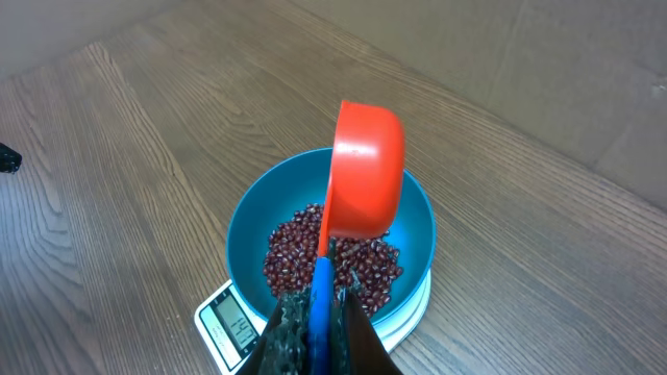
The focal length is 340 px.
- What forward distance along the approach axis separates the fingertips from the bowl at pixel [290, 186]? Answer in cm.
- 23.0 centimeters.
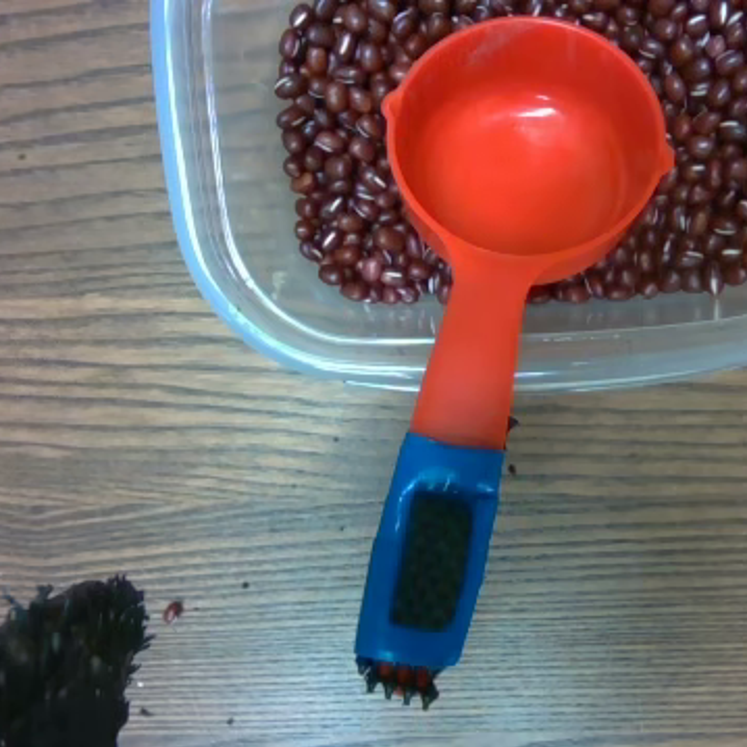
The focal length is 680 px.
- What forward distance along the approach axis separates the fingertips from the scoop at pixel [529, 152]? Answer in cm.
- 10.2 centimeters.
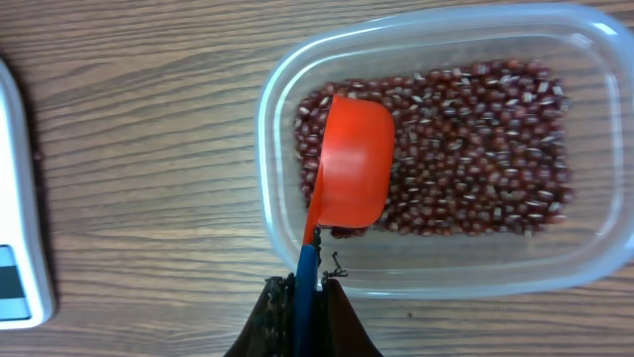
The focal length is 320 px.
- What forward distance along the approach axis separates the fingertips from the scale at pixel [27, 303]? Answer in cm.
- 9.1 centimeters.
